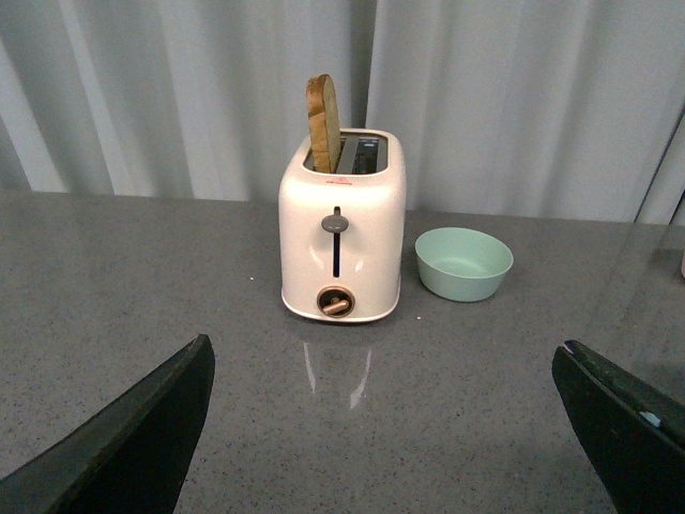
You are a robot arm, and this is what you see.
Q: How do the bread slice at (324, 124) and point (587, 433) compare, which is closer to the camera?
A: point (587, 433)
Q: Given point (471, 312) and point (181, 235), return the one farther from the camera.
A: point (181, 235)
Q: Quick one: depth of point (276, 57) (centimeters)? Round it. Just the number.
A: 62
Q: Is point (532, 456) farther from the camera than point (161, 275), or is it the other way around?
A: point (161, 275)
